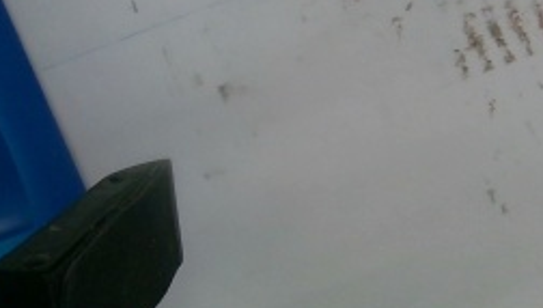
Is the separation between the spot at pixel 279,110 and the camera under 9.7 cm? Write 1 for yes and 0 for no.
0

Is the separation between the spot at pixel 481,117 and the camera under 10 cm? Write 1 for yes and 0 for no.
0

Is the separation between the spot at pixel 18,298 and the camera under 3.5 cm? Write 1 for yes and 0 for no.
0

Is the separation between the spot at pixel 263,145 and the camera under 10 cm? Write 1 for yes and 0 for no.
0

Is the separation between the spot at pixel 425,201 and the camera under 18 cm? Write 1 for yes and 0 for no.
0

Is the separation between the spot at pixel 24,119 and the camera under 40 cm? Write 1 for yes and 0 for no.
1

